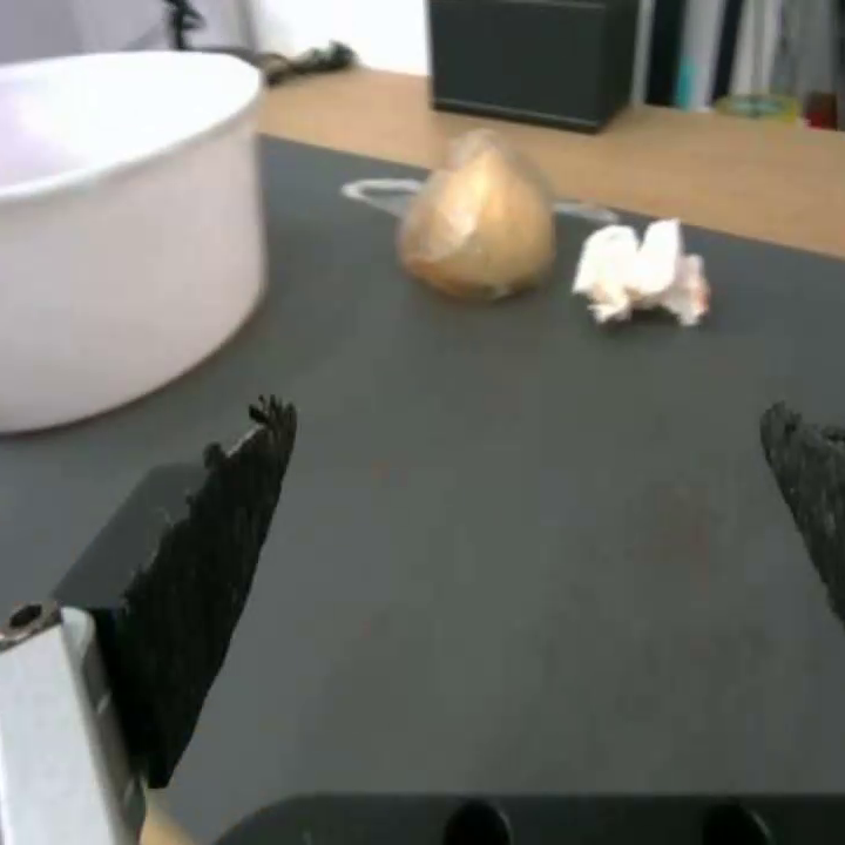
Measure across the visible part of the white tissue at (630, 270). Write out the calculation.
True size ≈ 6.9 cm
Edges: (577, 268), (702, 273)
Size in the image = √((702 - 577)² + (273 - 268)²) = 125 px
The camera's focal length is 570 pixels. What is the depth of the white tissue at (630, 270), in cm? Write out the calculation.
Depth = focal length · true size / size in the image = 570 · 6.9 / 125 = 31.5 cm
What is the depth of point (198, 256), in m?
0.281
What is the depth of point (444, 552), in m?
0.219
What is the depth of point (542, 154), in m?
0.533
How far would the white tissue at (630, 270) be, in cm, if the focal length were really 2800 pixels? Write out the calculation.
Depth = focal length · true size / size in the image = 2800 · 6.9 / 125 = 154.6 cm
